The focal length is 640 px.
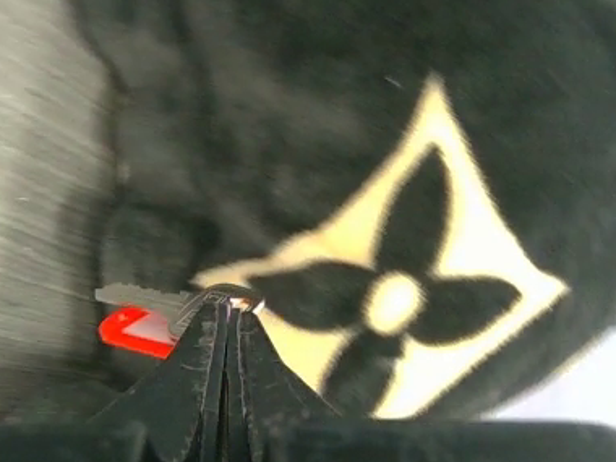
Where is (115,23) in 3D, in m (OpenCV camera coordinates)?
(-0.083, -0.090, 0.268)

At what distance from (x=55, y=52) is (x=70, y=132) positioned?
0.035 meters

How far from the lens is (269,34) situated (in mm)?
247

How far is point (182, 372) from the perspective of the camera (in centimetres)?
9.7

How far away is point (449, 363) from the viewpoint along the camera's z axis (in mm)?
244

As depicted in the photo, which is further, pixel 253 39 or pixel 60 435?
pixel 253 39

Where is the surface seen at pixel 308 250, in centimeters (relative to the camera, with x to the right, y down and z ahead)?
(0.0, 0.7, 24.5)

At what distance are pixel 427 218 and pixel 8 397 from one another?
0.193 meters

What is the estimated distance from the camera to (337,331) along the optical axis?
0.238 m

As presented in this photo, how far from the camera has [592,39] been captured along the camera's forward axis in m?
0.274

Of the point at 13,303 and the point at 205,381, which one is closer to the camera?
the point at 205,381

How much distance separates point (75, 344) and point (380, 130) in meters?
0.173

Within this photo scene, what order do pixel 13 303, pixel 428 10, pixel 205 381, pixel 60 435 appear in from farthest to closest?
pixel 13 303 → pixel 428 10 → pixel 205 381 → pixel 60 435

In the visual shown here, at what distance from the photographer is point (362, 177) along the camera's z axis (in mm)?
242

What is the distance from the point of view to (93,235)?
0.972 ft

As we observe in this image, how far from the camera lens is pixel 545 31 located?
0.846 ft

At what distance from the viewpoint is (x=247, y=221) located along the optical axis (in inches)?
10.10

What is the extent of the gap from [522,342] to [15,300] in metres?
0.213

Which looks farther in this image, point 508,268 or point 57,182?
point 57,182

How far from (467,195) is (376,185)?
0.033 m

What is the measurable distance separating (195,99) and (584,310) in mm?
195

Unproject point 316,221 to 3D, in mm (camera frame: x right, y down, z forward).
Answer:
(3, -4, 246)

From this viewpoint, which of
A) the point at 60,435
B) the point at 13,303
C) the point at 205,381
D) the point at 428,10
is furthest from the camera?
the point at 13,303
